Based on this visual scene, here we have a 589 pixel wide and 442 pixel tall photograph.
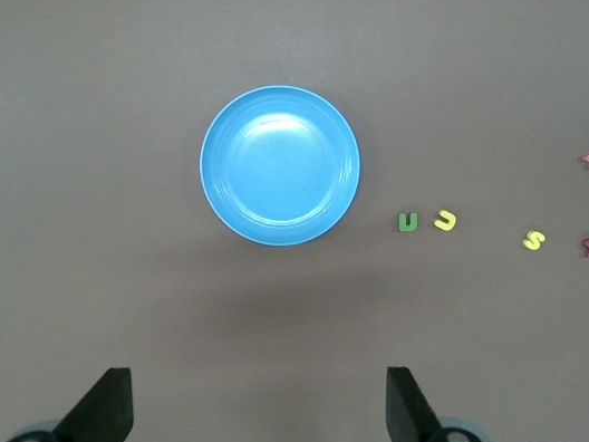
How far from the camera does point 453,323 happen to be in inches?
23.45

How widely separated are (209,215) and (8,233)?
0.273 metres

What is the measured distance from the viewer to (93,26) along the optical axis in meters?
0.523

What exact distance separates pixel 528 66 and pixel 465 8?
10.6cm

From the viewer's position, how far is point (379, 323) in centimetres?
59.5

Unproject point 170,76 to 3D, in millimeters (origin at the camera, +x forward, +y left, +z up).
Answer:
(534, 156, 181)

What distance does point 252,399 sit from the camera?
0.616 metres

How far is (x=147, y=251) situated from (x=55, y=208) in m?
0.134

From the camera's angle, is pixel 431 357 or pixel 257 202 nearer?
pixel 257 202

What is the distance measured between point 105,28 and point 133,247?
278 millimetres

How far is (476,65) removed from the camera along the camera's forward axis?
1.750 feet

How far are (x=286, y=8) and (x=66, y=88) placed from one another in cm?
29.4

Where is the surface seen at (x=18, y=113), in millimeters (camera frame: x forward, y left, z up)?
(541, 354, 138)

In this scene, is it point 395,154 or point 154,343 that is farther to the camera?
point 154,343

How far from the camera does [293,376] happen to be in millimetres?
609

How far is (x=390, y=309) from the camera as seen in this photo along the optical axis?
1.941ft

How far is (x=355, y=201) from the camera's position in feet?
1.853

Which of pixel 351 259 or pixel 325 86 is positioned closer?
pixel 325 86

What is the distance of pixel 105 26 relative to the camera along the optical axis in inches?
20.58

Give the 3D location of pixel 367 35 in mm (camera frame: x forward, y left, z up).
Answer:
(526, -90, 228)

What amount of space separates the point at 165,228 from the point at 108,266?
96 millimetres
